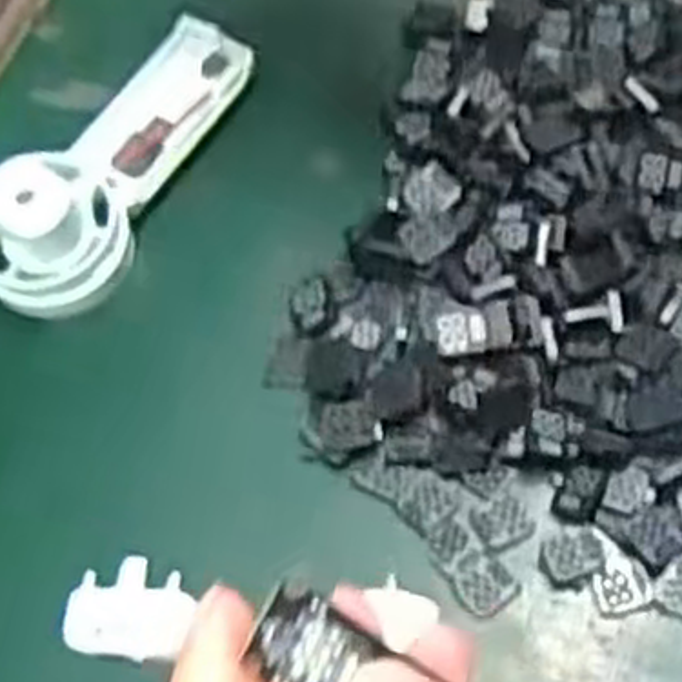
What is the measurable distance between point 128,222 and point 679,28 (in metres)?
0.157

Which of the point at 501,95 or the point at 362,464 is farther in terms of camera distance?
the point at 501,95

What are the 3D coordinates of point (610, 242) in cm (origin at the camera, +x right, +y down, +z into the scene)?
(7.0, -2.5, 35.9)

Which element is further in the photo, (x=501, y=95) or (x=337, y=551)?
(x=501, y=95)

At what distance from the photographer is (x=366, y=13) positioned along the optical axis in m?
0.408

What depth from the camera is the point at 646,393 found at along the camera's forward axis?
339 millimetres

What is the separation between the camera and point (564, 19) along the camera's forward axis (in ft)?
1.299

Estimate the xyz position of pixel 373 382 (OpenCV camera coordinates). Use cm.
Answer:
(0.8, 1.1, 34.9)

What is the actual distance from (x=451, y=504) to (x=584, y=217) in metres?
0.083

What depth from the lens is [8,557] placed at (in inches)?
13.57

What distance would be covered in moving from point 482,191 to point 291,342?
6.3 centimetres

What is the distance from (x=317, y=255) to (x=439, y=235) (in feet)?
0.118

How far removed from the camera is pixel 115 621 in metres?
0.224

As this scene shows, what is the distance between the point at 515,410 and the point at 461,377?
0.016m

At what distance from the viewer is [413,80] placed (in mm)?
390

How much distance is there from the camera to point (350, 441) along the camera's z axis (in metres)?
0.347

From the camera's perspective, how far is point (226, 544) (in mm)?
342

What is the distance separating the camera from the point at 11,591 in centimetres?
34.1

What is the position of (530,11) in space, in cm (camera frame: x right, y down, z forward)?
(5.3, -9.2, 39.7)

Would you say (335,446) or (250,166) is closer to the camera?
(335,446)

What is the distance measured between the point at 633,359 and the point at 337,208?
0.096 m
